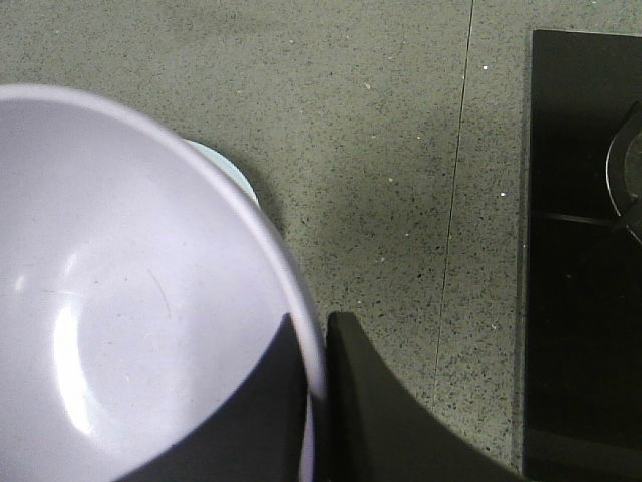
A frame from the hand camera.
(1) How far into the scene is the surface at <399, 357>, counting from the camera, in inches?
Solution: 14.4 inches
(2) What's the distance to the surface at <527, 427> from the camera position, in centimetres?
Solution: 33.2 centimetres
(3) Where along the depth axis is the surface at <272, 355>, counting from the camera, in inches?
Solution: 3.7 inches
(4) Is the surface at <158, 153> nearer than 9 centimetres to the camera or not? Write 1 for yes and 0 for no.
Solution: 0
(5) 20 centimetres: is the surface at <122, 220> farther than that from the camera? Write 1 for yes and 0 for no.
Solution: 0
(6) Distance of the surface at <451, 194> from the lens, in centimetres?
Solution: 42.5 centimetres
